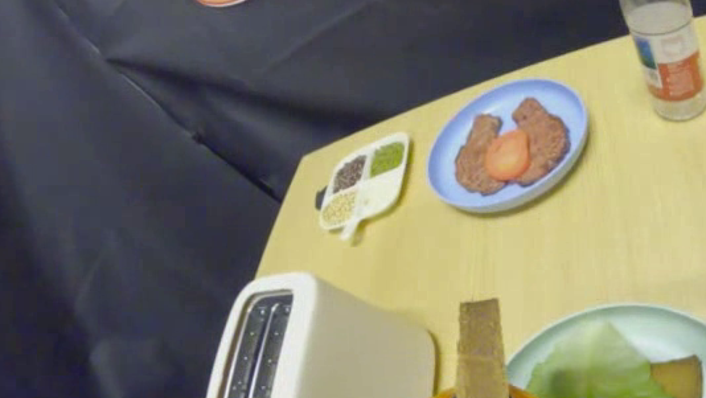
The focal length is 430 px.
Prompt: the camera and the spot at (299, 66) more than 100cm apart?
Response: no

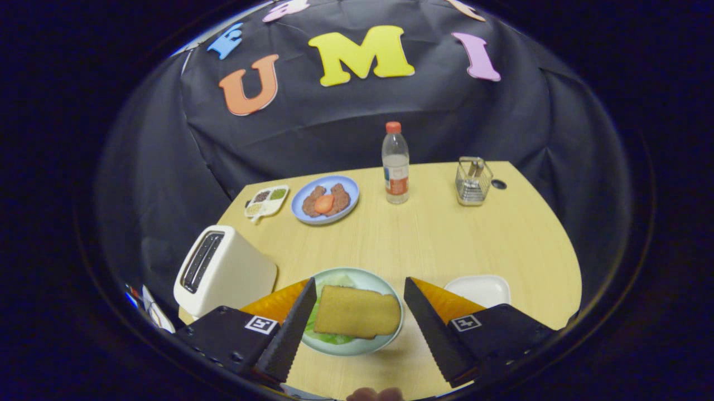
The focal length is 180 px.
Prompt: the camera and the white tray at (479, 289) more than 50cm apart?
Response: no

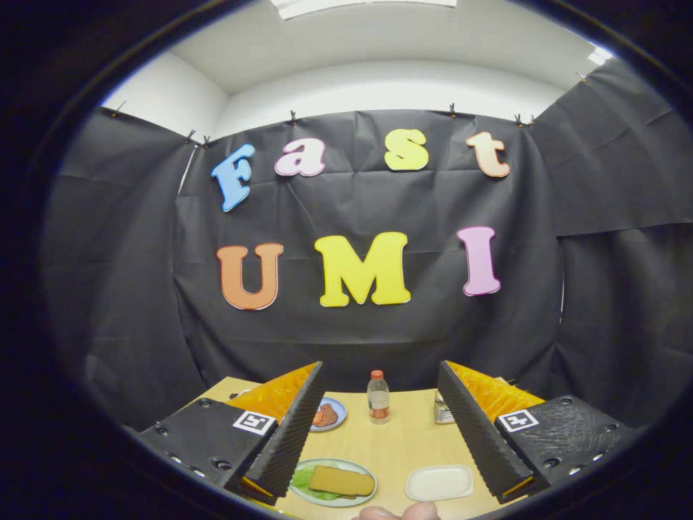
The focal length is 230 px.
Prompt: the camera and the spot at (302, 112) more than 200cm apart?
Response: no

